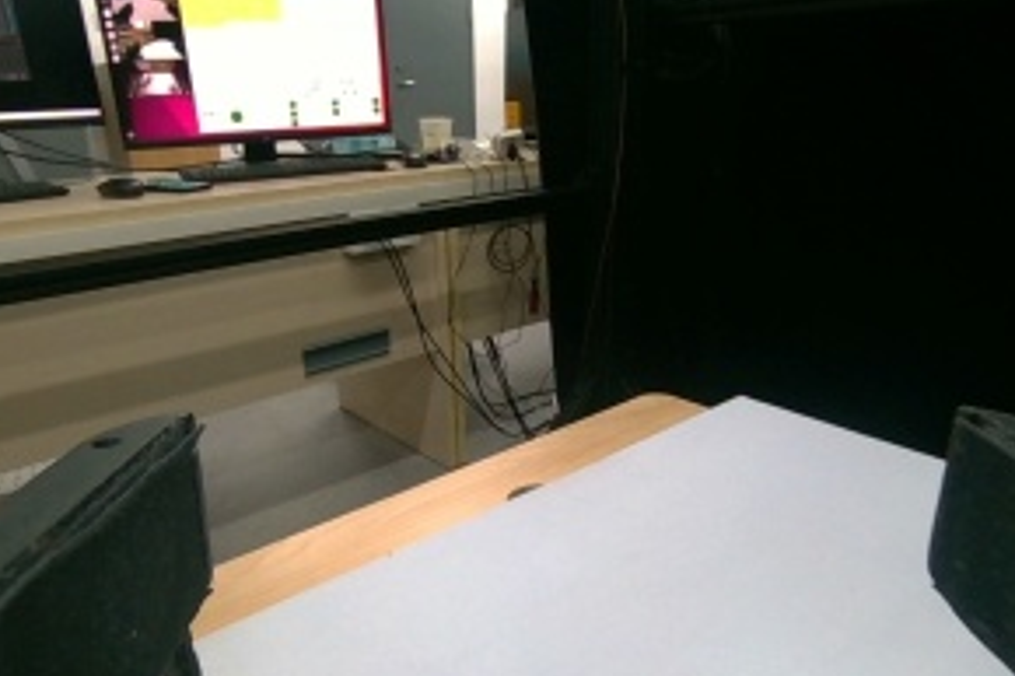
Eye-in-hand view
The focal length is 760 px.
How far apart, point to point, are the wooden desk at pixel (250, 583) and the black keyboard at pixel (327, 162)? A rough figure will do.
143 cm
